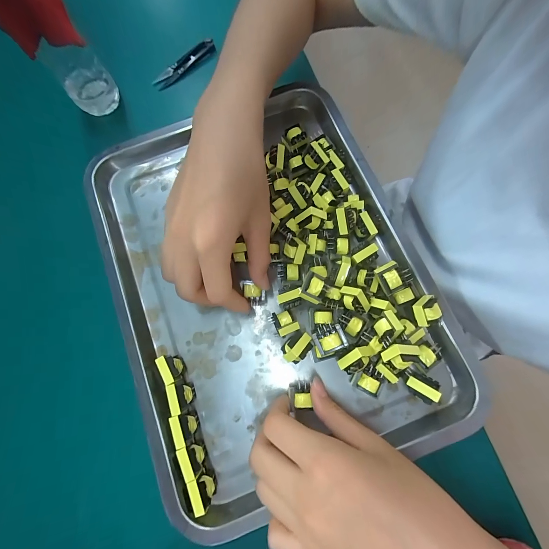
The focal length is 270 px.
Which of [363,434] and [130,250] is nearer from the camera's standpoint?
[363,434]

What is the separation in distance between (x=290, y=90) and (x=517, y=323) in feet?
1.06

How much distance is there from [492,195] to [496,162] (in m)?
0.03

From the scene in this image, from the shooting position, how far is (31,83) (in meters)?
0.34

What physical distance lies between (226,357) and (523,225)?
0.29 meters

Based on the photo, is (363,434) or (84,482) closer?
(363,434)

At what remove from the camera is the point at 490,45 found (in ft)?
0.63

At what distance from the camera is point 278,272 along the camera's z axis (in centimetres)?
26.8

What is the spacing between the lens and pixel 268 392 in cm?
24.6

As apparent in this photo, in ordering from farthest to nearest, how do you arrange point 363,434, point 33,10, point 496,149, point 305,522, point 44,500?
point 44,500 → point 33,10 → point 496,149 → point 363,434 → point 305,522

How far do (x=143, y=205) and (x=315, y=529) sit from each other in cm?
31.3

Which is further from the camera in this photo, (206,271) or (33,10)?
(33,10)

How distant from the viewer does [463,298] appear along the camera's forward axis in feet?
0.93

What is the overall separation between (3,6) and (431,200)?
43.4 centimetres

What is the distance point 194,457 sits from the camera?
218 millimetres

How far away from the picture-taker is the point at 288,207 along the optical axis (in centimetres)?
25.9

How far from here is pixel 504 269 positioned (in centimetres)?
24.2

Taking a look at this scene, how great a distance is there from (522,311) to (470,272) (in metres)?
0.06

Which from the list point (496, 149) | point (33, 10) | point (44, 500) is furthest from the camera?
point (44, 500)

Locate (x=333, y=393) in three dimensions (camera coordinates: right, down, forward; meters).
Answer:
(0.054, 0.111, 0.245)

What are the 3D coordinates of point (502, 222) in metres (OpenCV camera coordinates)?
(0.204, -0.047, 0.236)

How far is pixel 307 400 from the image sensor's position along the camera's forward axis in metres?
0.22

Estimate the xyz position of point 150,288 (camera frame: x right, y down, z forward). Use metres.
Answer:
(-0.126, 0.014, 0.271)
